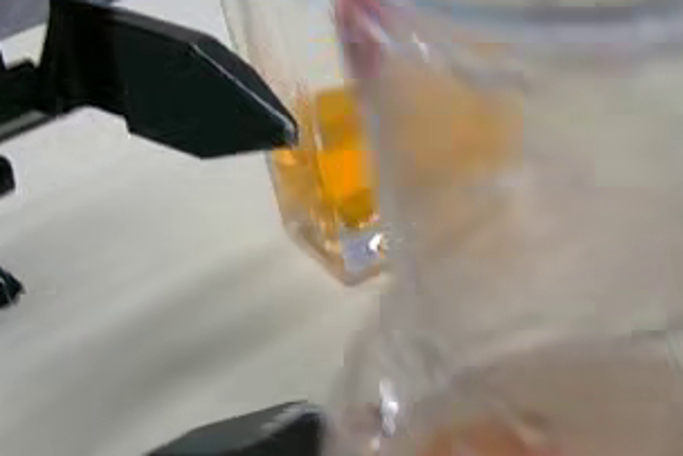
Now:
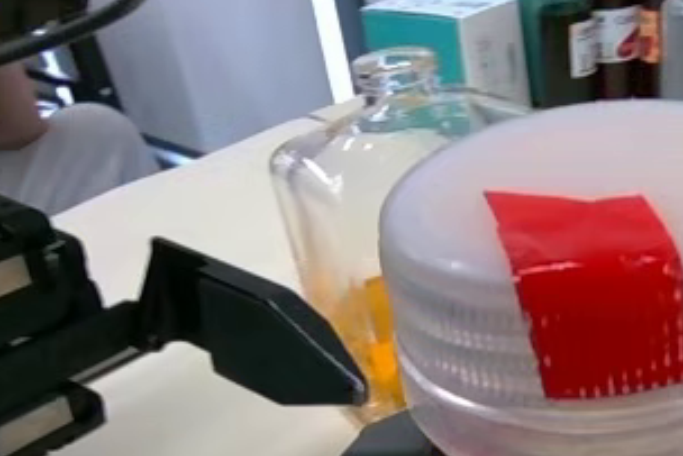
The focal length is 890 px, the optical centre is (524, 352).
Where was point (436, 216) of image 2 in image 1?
out of view
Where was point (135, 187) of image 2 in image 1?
hidden
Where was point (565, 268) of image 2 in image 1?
moved
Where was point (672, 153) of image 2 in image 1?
out of view
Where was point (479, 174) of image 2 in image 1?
out of view
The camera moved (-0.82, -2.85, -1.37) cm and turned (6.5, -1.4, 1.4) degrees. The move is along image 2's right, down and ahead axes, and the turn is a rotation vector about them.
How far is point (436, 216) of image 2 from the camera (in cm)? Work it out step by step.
Same point in image 1: out of view, so can't triangulate
Depth by eye ≈ 6.9 cm
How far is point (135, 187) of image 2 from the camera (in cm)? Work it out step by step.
Same point in image 1: hidden, so can't triangulate
Depth by eye ≈ 62.8 cm
